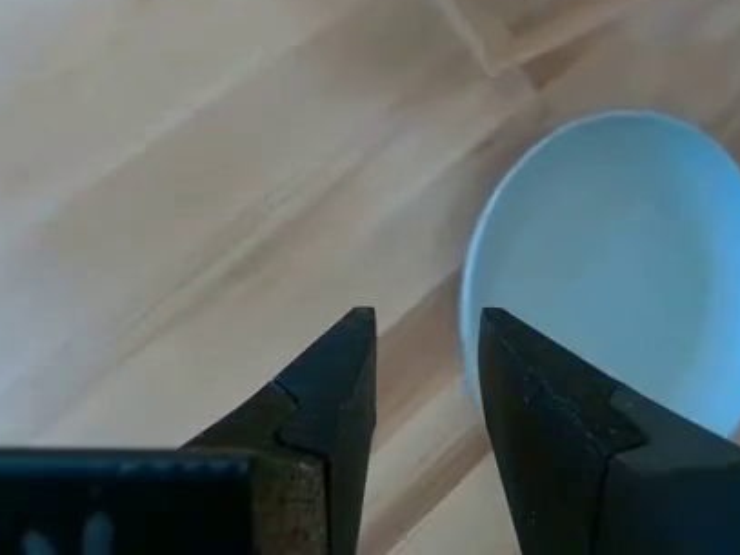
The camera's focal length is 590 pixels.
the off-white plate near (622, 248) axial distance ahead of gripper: 21 centimetres
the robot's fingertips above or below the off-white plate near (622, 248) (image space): below
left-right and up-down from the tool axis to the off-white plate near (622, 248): right by 12 centimetres and down by 7 centimetres
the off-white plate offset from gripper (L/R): right by 12 centimetres
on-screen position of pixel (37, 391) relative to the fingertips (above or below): below
